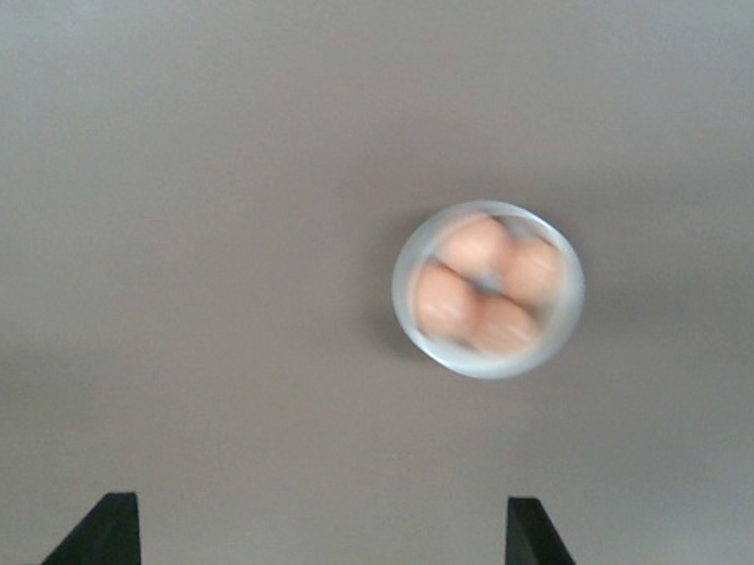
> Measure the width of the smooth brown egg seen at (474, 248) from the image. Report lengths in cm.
It's about 4 cm across.
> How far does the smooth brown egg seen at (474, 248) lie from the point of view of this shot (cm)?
Roughly 41 cm.
